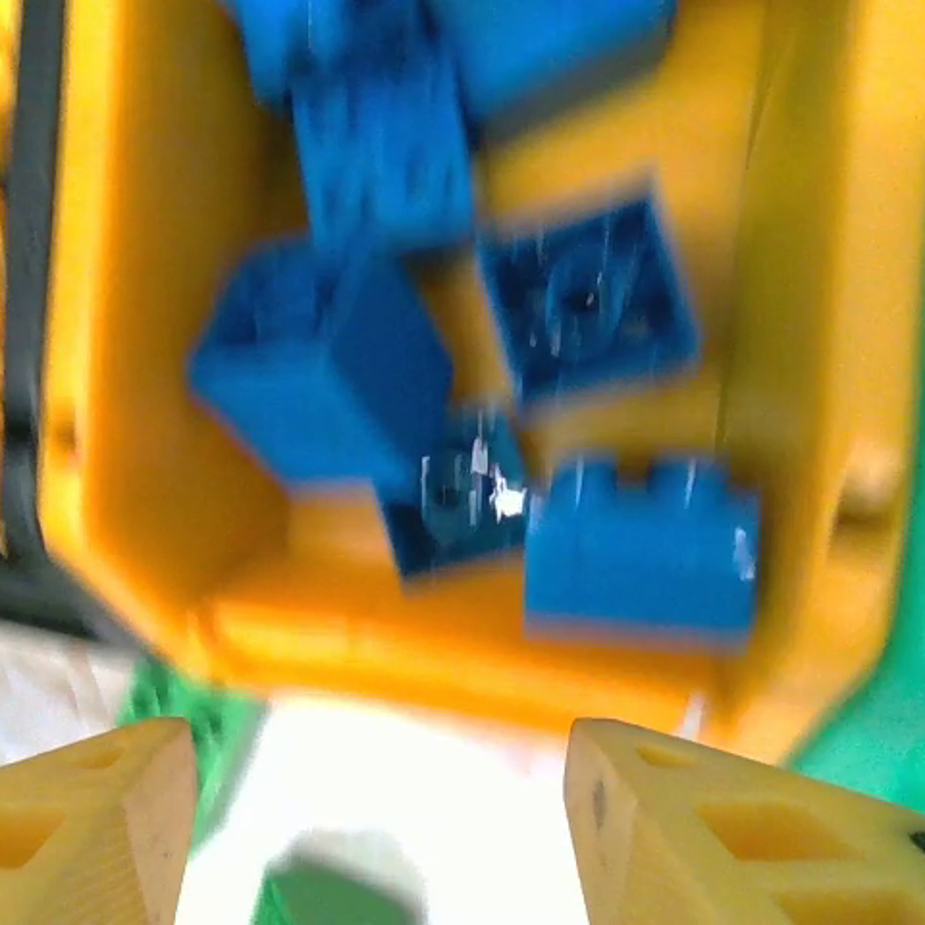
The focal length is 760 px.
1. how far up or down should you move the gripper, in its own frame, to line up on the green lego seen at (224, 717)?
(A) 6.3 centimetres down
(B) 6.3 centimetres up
A
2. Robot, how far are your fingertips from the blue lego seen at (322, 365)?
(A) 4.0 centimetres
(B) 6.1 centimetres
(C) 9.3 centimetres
B
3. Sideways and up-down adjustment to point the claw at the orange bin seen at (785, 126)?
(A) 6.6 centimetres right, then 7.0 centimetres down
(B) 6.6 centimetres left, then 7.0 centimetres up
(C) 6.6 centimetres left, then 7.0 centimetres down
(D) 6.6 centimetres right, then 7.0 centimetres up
D
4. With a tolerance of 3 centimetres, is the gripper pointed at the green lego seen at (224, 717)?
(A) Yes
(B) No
B
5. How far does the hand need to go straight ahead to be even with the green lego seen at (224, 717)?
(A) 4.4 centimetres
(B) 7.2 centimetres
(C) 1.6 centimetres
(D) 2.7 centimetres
B
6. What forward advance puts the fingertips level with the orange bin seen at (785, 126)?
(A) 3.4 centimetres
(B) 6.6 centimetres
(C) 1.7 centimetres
B
